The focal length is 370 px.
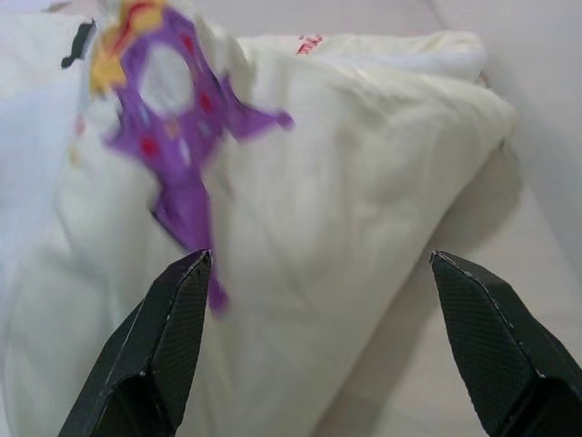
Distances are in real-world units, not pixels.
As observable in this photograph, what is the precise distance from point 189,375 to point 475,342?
69 millimetres

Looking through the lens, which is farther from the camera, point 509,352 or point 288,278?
point 288,278

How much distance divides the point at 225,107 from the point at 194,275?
5.69 inches

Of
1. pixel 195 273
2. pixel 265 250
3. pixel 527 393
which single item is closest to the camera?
pixel 527 393

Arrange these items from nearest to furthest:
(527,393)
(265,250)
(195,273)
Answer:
(527,393) → (195,273) → (265,250)

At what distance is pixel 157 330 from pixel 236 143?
148 mm

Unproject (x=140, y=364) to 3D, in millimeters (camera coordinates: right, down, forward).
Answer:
(-28, 28, 67)

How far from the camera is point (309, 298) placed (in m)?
0.19

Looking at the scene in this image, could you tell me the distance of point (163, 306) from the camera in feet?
0.26

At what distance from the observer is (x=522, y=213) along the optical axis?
301 millimetres

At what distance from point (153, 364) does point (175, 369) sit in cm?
1.1

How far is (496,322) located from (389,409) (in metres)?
0.16

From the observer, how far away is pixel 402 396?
21.3cm

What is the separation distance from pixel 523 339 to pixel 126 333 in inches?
3.15

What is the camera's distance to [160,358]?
0.235ft

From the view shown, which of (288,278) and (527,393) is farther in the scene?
(288,278)

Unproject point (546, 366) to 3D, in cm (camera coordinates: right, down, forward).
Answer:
(4.7, 2.9, 6.8)

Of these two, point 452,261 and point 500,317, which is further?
point 452,261

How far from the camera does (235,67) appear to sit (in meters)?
0.23

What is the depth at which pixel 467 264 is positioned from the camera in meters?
0.10

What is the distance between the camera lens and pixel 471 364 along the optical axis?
0.09m

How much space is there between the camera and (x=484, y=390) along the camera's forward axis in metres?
0.08

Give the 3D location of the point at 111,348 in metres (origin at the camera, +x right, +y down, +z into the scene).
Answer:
(-0.036, 0.027, 0.072)
